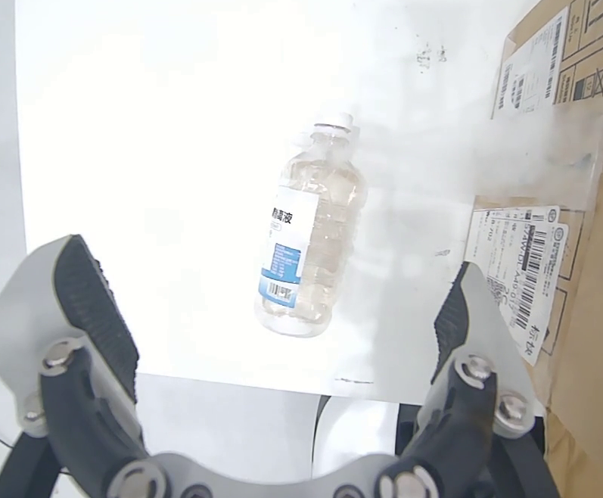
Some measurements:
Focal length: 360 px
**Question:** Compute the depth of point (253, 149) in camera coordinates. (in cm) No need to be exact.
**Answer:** Around 33cm

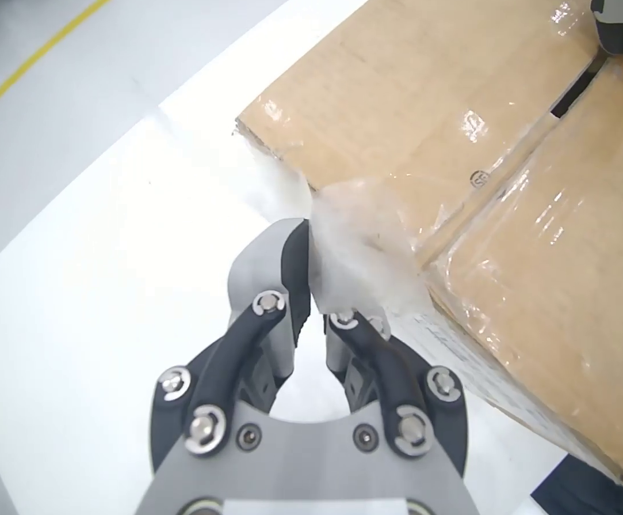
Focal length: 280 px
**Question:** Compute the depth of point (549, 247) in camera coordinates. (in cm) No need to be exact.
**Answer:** Around 11cm

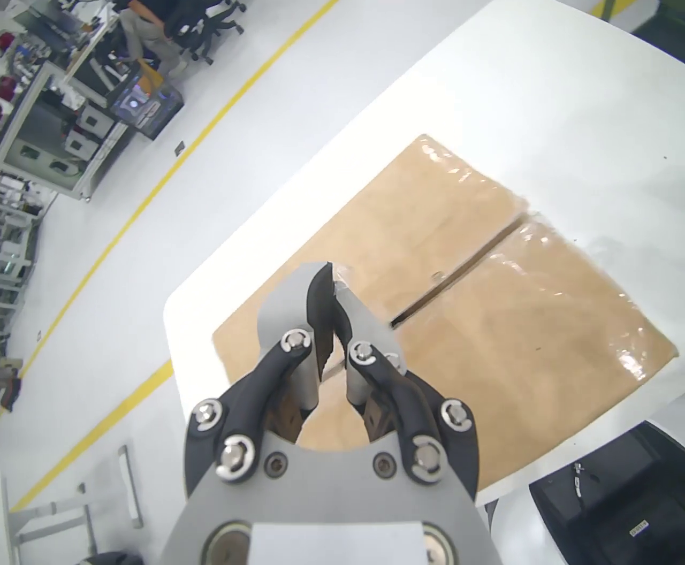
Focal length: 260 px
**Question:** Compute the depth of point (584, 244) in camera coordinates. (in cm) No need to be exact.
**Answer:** Around 29cm

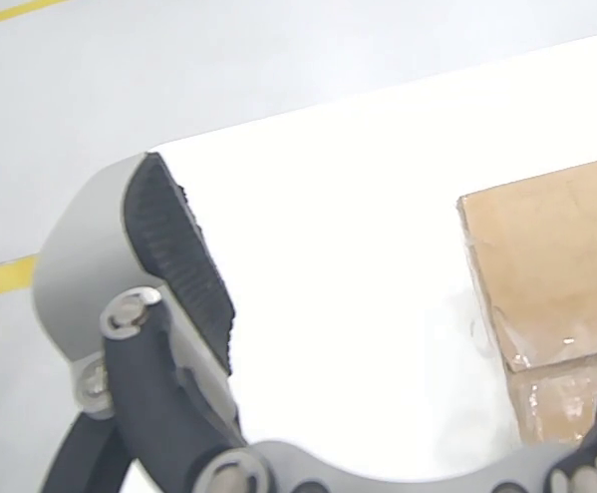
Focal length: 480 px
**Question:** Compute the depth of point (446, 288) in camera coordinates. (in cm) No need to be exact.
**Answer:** Around 45cm

